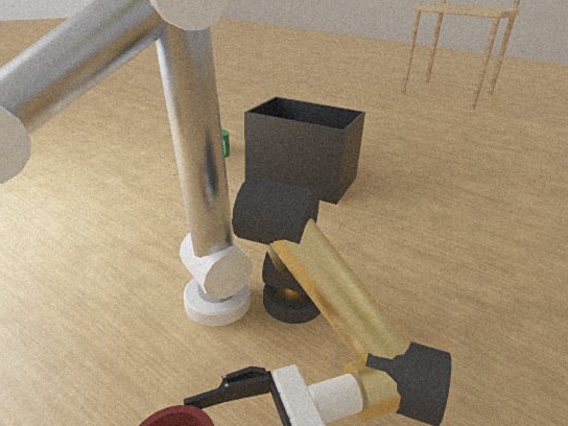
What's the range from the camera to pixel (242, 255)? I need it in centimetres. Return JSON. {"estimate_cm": 71}
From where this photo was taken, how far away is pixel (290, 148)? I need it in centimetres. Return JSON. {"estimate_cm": 114}
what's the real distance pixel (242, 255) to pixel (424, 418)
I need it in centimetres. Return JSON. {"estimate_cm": 37}
